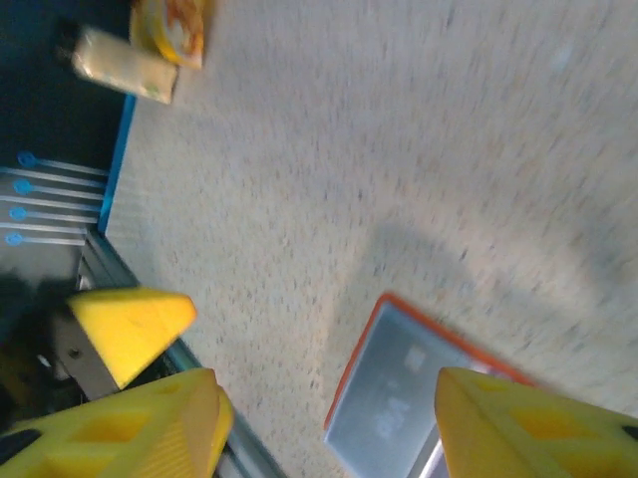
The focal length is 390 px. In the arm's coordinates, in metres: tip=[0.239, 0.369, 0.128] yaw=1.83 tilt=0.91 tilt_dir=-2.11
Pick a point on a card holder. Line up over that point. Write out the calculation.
Card holder: at (399, 399)
Where the gripper would land: (495, 343)
Gap right in the image ≈ -0.046 m
Gap up in the image ≈ -0.030 m
Image right, in the arm's axes = (cos(yaw), sin(yaw)) = (cos(1.83), sin(1.83)) = (-0.256, 0.967)
Image up, in the arm's axes = (-sin(yaw), cos(yaw)) = (-0.967, -0.256)
Move = gap right · image right + gap up · image up = -0.046 · (-0.256, 0.967) + (-0.030) · (-0.967, -0.256) = (0.041, -0.037) m
New position = tip + move = (0.239, 0.369) + (0.041, -0.037) = (0.280, 0.332) m
Length of the move = √(0.041² + (-0.037)²) = 0.055 m
Already lined up (within 0.02 m)? 0.055 ≥ 0.02, so no
